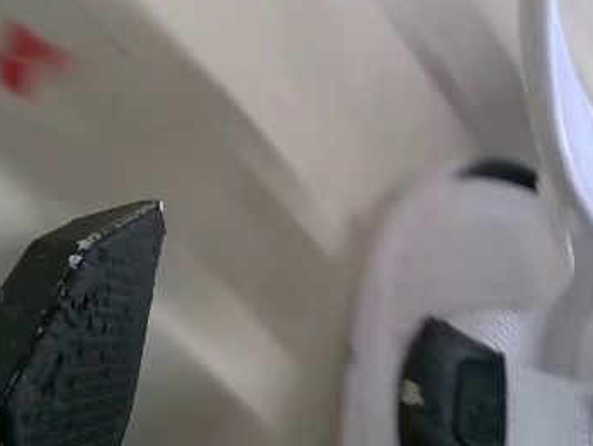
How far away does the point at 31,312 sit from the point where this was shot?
69 millimetres.
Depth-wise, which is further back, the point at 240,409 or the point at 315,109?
The point at 315,109.
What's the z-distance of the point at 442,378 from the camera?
114 millimetres.
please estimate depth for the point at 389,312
138 millimetres.
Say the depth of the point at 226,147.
133 millimetres.
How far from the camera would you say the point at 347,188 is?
157 millimetres.
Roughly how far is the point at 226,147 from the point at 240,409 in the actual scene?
50 millimetres.
